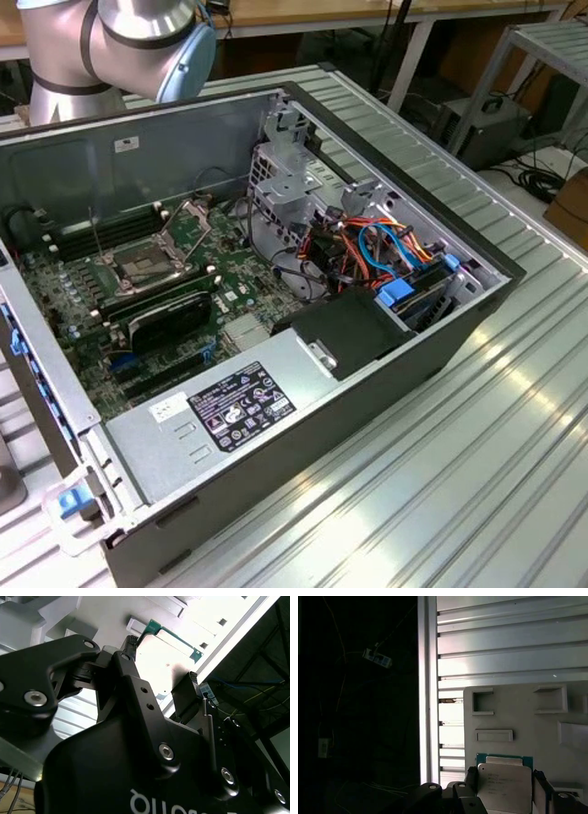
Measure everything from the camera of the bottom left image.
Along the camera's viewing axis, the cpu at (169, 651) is 140 mm out.
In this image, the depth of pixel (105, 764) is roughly 63 mm.
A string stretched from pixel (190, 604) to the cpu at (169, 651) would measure 145 mm.
